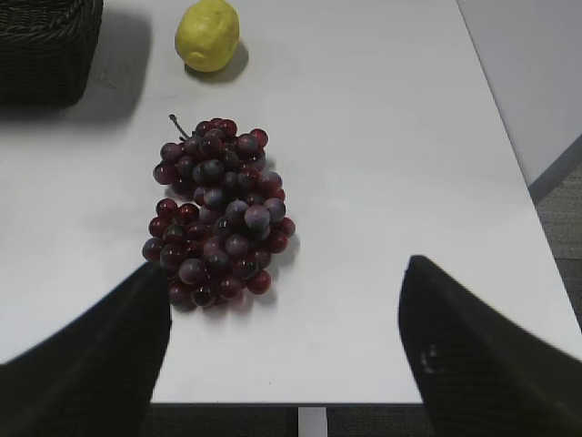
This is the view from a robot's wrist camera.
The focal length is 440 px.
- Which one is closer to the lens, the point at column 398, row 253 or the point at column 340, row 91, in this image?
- the point at column 398, row 253
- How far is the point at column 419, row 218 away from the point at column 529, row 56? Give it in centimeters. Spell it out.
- twenty-three centimetres
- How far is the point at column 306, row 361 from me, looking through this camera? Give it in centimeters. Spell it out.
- thirty-four centimetres
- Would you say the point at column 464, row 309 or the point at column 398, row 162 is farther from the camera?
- the point at column 398, row 162
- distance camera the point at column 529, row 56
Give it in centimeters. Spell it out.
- forty-nine centimetres
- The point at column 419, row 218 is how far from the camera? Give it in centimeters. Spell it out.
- forty-four centimetres
